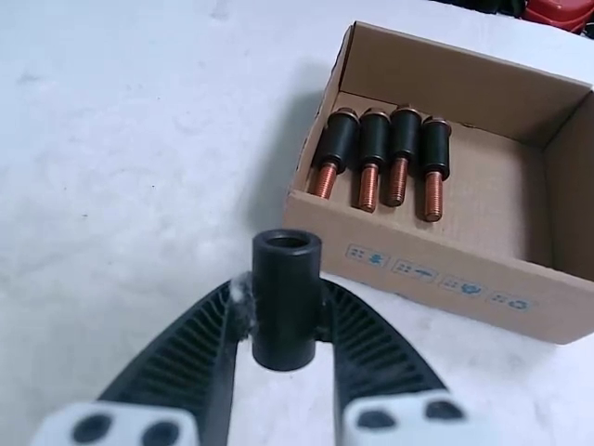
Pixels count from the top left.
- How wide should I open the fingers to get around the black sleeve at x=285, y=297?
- ~2.0 centimeters
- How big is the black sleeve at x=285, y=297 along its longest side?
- ~4.2 centimeters
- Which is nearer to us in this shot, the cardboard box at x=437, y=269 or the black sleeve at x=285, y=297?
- the black sleeve
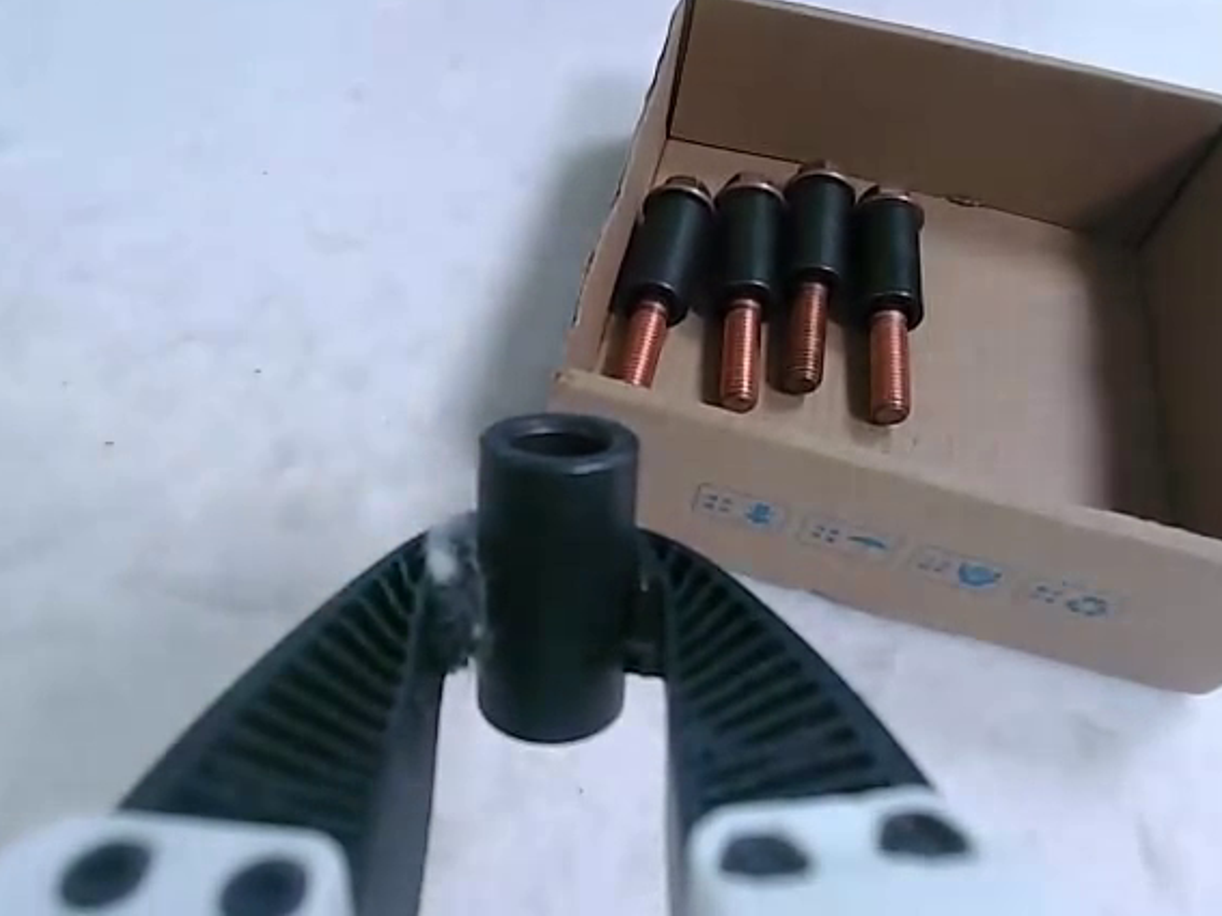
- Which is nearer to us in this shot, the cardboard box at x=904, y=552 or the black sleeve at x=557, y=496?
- the black sleeve
